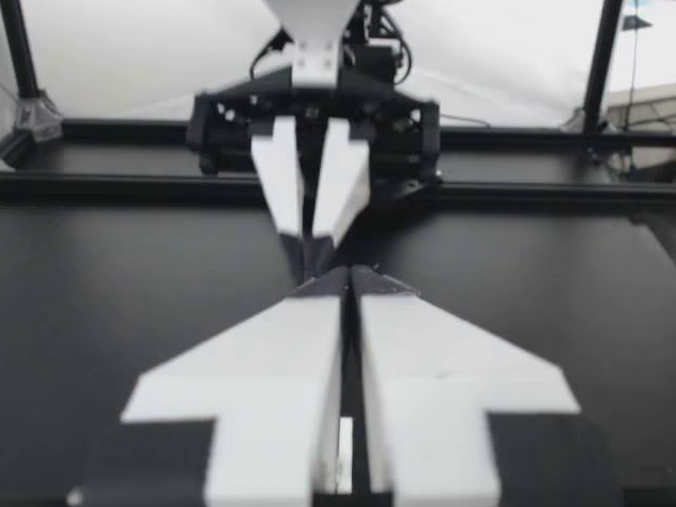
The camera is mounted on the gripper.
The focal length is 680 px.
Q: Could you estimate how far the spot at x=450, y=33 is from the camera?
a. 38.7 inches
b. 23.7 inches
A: a
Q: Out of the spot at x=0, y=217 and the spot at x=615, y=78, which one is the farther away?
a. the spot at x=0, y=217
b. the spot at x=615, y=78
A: b
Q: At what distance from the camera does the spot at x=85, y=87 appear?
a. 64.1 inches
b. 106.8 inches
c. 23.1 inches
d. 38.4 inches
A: d
